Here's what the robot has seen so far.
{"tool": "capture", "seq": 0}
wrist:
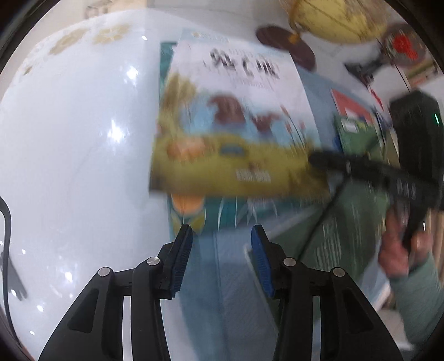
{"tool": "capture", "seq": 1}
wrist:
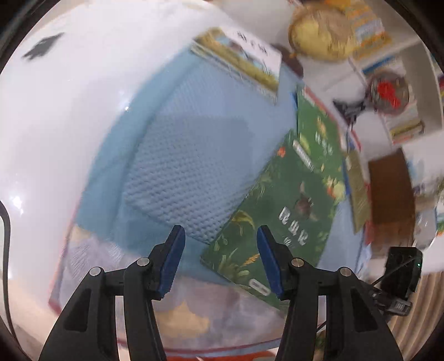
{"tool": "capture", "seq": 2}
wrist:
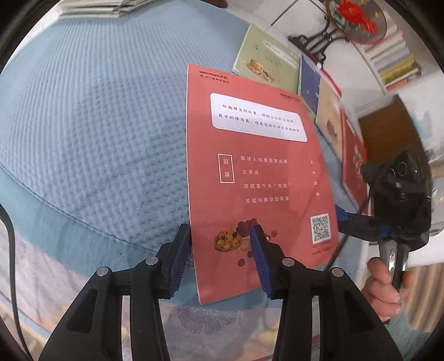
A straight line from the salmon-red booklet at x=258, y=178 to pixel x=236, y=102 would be 8.4cm long.
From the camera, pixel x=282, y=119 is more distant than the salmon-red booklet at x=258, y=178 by 3.1cm.
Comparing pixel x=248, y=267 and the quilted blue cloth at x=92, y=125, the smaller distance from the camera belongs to the quilted blue cloth at x=92, y=125.
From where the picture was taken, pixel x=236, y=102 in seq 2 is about 16.4cm away.
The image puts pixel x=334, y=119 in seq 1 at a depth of 41.0cm.
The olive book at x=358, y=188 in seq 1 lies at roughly 35.4cm from the camera.
